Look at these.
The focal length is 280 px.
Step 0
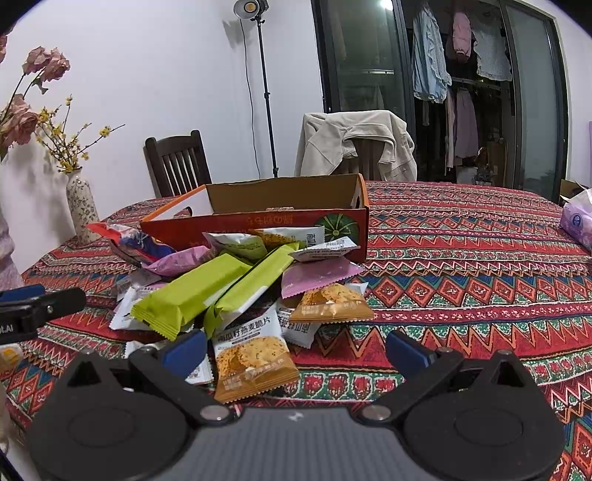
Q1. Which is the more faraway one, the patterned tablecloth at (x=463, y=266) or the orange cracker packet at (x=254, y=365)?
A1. The patterned tablecloth.

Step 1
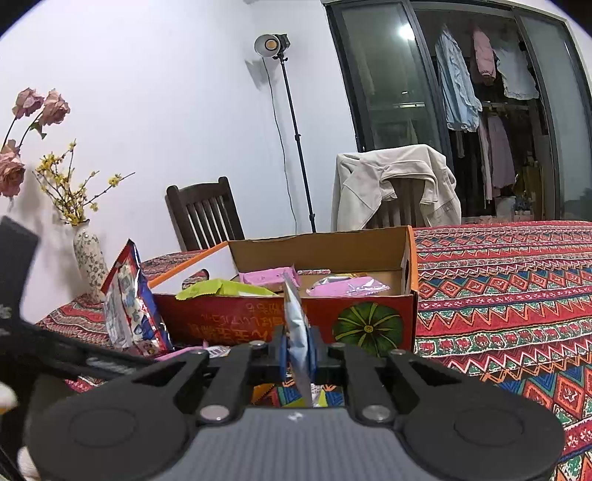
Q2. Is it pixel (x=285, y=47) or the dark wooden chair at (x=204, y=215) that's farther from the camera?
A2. Pixel (x=285, y=47).

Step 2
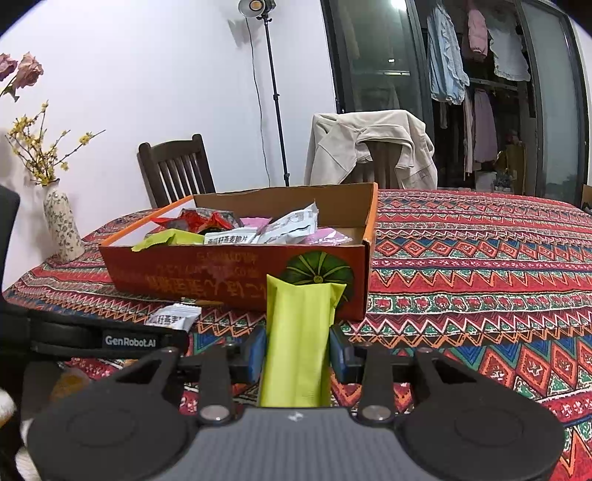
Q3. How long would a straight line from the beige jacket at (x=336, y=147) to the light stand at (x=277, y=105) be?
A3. 32.5 in.

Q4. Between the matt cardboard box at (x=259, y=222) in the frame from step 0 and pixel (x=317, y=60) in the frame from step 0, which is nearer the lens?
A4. The matt cardboard box at (x=259, y=222) in the frame from step 0.

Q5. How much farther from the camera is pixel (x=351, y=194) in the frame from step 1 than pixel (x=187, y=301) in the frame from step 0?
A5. 36.4 in.

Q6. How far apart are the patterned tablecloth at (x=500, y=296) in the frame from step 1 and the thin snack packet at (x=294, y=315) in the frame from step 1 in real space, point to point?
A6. 11.8 in.

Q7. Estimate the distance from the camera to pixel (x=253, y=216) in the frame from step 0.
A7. 13.1 in.

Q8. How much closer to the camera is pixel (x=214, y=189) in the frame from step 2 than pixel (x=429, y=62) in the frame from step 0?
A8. 22.5 in.

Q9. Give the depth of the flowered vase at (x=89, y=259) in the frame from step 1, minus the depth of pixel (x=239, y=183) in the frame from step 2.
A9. -40.7 in.

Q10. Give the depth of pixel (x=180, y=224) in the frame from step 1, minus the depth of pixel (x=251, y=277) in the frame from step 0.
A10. 27.3 in.

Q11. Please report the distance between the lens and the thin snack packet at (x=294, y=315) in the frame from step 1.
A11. 4.4 in.

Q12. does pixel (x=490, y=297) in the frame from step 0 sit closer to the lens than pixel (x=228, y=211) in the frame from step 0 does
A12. Yes.

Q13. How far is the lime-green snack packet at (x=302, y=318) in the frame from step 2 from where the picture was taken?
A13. 5.5 in.

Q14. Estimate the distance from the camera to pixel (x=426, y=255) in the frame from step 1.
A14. 17.8 in.

